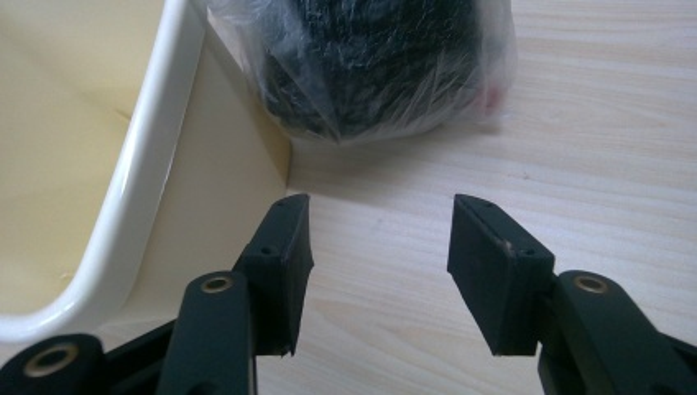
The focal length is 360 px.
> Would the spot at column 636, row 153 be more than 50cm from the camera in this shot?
No
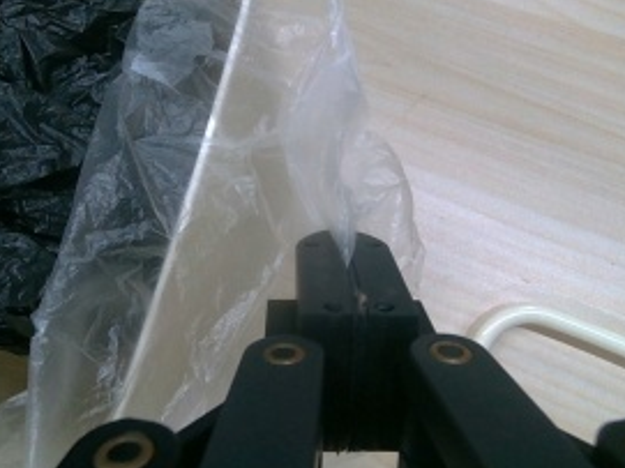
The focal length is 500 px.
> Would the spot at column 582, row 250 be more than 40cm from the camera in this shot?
No
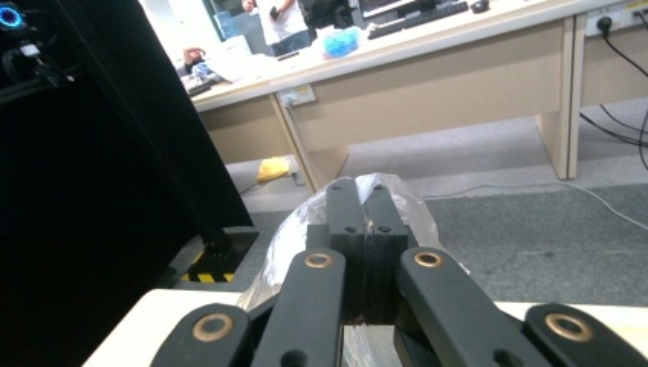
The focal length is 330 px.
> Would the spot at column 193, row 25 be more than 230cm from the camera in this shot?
Yes
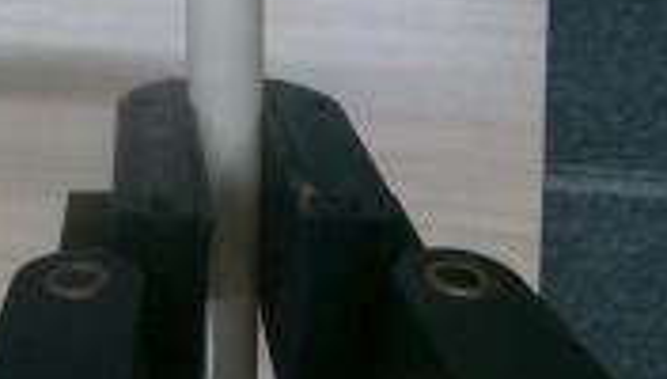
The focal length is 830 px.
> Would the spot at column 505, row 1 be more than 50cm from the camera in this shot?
No
